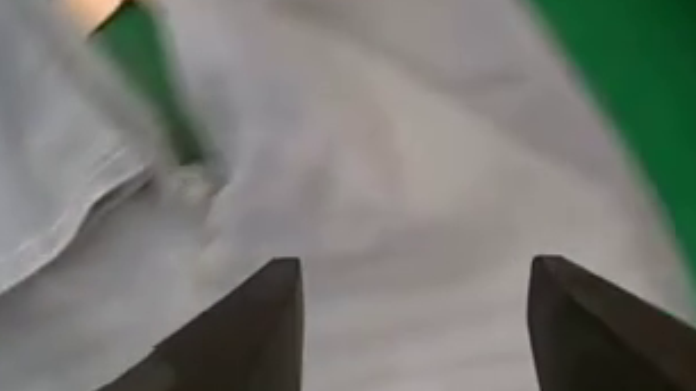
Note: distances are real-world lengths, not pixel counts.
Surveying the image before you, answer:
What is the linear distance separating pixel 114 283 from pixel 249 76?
120mm

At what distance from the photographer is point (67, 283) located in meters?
0.323

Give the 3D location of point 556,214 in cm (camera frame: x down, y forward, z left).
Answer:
(1.0, 38.9, -11.0)

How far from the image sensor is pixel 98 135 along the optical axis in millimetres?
345

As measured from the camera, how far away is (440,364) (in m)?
0.354

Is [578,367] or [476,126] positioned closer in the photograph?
[578,367]

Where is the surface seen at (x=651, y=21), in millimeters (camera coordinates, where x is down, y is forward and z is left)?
(-102, 426, -178)

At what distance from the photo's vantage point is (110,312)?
325 mm

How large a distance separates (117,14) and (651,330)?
357 mm

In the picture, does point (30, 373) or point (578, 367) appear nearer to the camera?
point (578, 367)

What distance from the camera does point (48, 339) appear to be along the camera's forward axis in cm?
31.4

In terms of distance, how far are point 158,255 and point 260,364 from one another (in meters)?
0.273

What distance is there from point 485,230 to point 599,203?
6.8cm

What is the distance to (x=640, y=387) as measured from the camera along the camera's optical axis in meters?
0.076

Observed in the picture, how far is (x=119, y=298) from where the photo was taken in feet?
1.075

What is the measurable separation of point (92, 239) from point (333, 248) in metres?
0.111

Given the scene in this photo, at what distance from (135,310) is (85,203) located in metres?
0.052

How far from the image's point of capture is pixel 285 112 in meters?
0.367

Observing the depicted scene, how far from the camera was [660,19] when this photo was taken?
427 millimetres

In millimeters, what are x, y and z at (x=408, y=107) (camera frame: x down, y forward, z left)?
(-47, 389, -32)

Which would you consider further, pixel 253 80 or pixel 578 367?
pixel 253 80
